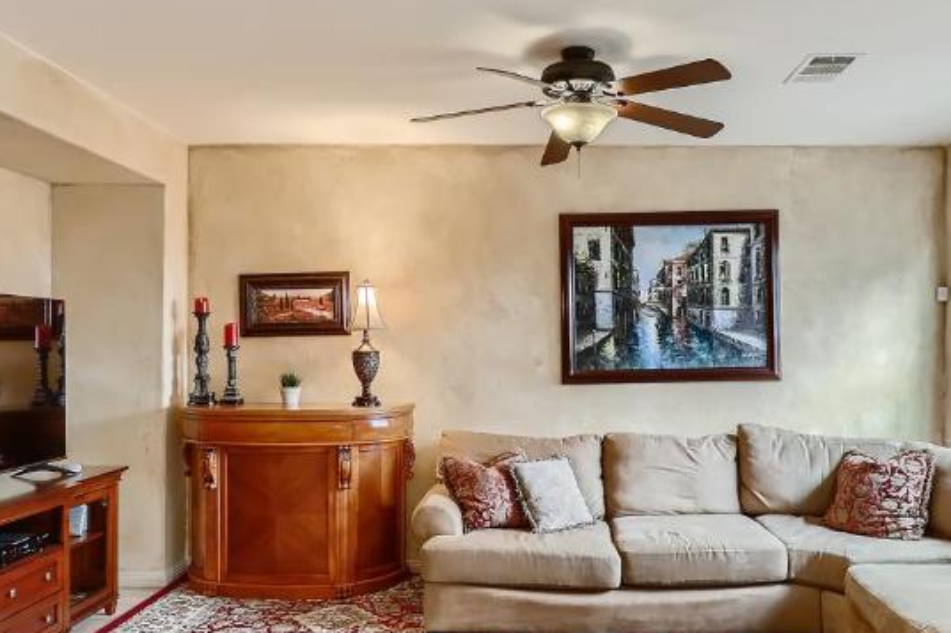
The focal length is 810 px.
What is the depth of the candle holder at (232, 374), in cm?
476.6
